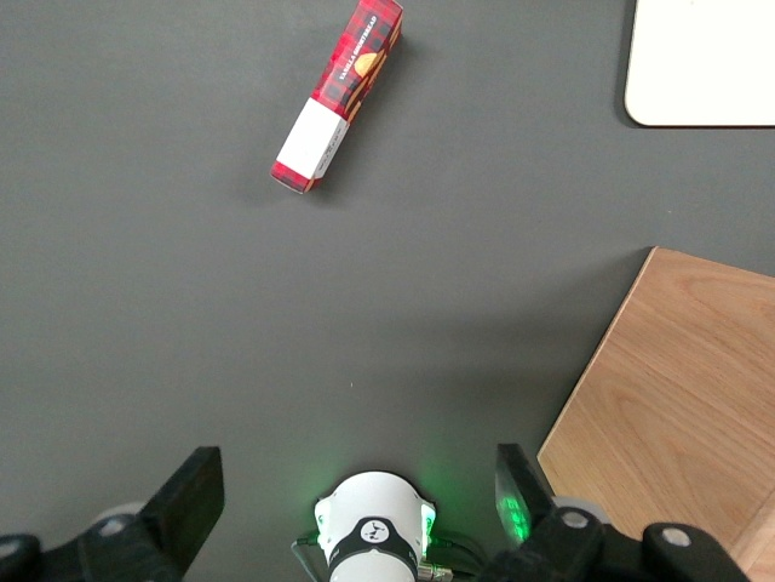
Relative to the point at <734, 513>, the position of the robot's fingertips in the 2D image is higher.
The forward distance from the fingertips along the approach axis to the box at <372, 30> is 35 centimeters.
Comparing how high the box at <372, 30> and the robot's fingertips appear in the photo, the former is higher.
